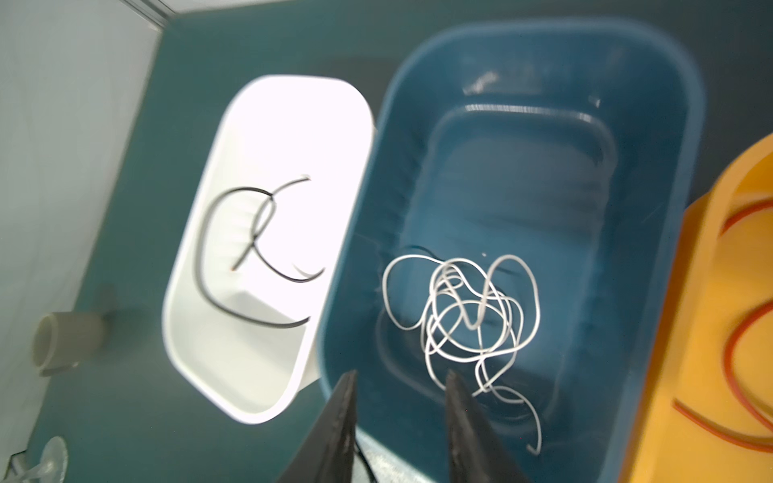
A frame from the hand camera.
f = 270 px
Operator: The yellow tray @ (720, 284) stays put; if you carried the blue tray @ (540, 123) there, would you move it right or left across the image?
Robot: right
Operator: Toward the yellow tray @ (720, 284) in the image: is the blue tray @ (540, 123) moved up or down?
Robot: down
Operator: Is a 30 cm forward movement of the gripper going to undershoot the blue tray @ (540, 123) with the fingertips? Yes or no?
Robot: no
